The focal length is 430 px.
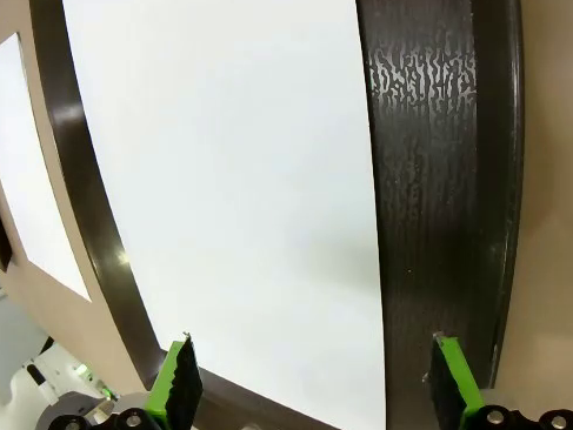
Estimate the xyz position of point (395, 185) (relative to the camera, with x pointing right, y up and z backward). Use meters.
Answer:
(0.040, 0.011, -0.153)

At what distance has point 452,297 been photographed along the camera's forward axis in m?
0.158

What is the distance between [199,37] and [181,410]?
0.511 feet

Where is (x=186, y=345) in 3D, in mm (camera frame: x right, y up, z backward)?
(-33, -42, -131)

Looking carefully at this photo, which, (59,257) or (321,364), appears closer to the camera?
(321,364)

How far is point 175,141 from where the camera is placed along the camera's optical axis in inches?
8.66

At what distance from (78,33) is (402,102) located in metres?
0.220

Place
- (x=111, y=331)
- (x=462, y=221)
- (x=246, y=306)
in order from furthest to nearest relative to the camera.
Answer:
(x=111, y=331) → (x=246, y=306) → (x=462, y=221)

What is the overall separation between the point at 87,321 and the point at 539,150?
0.514 meters

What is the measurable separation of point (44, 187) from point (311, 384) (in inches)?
13.34

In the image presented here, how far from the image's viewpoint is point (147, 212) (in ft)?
0.872

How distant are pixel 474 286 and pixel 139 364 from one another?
301 millimetres

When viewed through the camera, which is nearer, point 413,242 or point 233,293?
point 413,242

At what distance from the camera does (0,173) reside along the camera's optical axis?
49.5 cm

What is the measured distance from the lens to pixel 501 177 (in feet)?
0.416

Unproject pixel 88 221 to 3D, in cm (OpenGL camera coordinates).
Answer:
(-14.7, -0.4, -29.3)

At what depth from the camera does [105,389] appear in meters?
0.924

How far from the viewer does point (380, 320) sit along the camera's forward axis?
18.5 cm

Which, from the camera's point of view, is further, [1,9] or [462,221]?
[1,9]

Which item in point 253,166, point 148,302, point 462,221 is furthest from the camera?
point 148,302

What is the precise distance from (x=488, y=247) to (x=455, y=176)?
1.12 inches

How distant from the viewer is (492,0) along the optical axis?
0.106 metres

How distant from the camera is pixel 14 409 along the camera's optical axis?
739 mm
